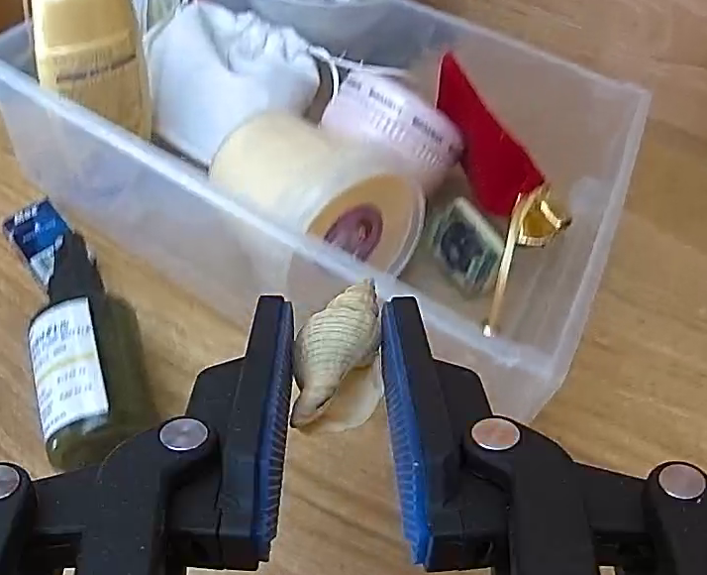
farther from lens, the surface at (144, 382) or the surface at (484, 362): the surface at (144, 382)
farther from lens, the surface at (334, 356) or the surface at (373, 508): the surface at (373, 508)
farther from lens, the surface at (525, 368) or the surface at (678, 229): the surface at (678, 229)
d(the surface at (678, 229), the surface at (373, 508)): 22.6 cm
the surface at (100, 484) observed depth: 7.2 cm
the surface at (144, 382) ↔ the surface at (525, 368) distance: 11.9 cm
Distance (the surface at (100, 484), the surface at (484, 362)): 11.4 cm
